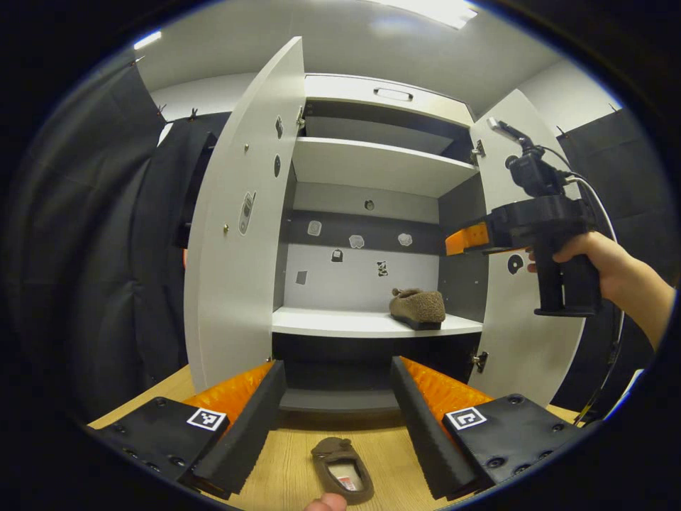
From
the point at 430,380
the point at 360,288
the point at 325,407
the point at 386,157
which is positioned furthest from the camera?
the point at 360,288

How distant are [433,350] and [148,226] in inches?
49.89

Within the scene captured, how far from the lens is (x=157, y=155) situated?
29.71 inches

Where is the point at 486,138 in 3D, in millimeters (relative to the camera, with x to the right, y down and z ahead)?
(367, -336, 410)

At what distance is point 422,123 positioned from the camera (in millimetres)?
540

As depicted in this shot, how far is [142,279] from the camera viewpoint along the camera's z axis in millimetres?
725

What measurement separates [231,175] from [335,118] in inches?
22.60

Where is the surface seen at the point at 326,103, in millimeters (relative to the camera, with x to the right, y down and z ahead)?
(-36, -490, 508)

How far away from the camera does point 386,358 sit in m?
0.645

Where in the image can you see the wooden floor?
(292, 468)

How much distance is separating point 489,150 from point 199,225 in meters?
0.598

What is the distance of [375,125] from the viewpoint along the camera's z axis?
0.599 metres

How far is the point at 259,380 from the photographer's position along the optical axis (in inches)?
4.49

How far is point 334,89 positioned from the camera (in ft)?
1.580

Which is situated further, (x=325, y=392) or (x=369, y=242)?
(x=369, y=242)

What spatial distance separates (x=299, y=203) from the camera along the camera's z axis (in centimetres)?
70.4

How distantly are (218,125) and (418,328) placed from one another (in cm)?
133.0

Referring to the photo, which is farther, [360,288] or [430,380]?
[360,288]
